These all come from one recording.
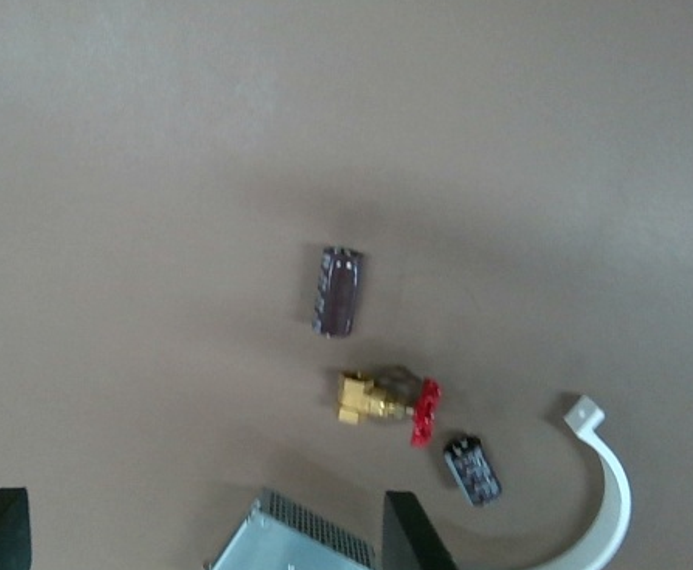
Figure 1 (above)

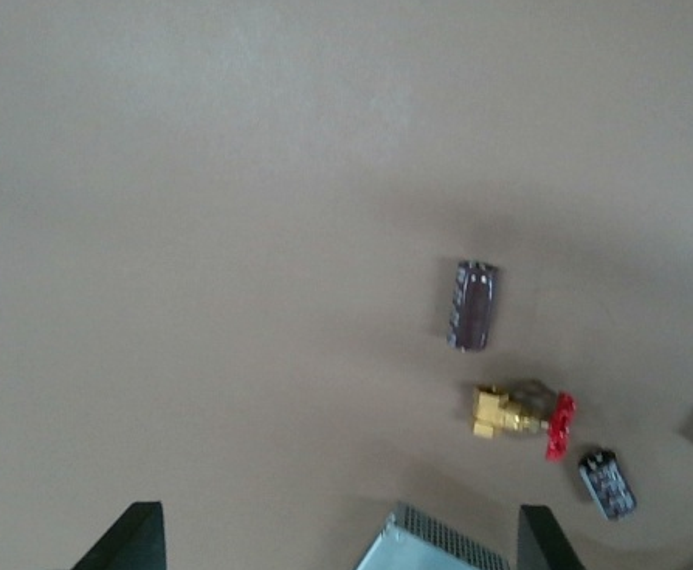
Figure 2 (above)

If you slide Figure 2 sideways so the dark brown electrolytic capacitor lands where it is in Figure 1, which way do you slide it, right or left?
left
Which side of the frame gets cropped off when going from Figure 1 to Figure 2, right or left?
right
